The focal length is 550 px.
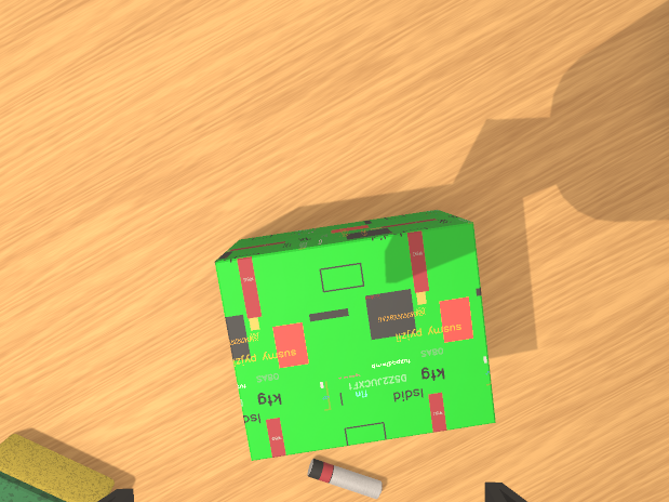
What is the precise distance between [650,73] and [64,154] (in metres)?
0.326

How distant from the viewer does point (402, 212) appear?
308 millimetres

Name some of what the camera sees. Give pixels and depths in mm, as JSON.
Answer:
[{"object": "box", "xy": [357, 332], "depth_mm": 241}, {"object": "battery", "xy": [345, 478], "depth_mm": 321}]

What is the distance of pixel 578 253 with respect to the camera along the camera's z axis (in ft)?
1.032

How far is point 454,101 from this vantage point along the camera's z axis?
300mm

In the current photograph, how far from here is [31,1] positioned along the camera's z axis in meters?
0.287

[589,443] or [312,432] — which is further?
[589,443]

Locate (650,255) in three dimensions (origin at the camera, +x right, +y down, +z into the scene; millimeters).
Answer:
(184, 3, 316)

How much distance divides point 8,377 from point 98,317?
0.064 meters

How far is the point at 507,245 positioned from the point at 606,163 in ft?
0.235

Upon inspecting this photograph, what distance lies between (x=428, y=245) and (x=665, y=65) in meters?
0.185

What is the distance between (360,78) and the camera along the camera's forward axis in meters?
0.297

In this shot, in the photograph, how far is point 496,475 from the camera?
1.096ft

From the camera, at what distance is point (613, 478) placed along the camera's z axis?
1.104ft

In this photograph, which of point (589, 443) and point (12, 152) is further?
point (589, 443)

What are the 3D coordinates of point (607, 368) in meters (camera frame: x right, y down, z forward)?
(0.164, 0.070, 0.326)

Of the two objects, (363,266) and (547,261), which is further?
(547,261)

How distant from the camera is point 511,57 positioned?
0.297 metres
